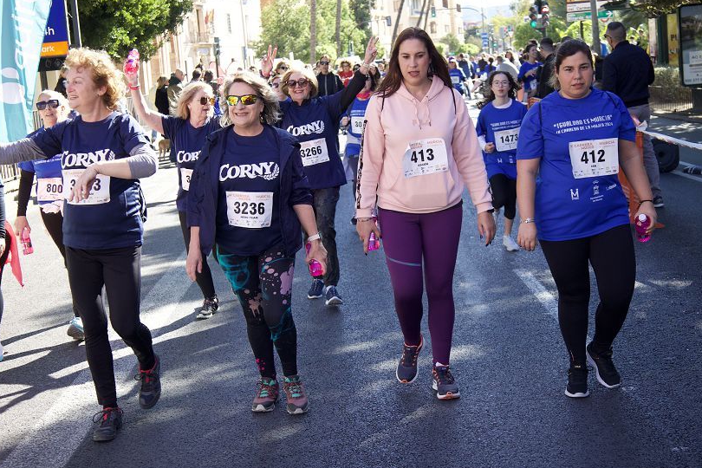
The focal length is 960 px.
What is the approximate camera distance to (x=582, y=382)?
4988 millimetres

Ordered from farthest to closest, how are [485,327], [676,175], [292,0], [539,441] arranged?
[292,0] > [676,175] > [485,327] > [539,441]

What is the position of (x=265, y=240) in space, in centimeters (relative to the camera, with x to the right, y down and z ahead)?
(-44, 3, 496)

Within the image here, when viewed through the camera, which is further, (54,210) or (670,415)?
(54,210)

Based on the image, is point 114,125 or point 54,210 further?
point 54,210

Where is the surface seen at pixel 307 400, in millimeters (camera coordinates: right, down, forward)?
(-234, 891, 5150)

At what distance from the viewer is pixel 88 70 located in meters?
4.83

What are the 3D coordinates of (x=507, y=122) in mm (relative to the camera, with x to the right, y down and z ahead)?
(1447, -1030, 8910)

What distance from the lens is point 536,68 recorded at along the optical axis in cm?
1764

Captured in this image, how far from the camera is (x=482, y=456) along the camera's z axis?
432cm

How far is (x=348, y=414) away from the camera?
4.99 m

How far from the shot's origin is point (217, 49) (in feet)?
163

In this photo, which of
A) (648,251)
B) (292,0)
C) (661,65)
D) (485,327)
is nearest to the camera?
(485,327)

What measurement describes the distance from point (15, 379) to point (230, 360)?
1.38m

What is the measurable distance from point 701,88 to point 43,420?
20.8 metres

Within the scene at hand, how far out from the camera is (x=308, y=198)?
506cm

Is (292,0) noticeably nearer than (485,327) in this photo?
No

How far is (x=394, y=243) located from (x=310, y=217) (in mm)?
462

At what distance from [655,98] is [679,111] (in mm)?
3549

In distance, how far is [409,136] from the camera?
194 inches

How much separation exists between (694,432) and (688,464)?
385mm

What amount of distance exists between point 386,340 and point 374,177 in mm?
1622

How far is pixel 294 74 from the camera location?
707 centimetres
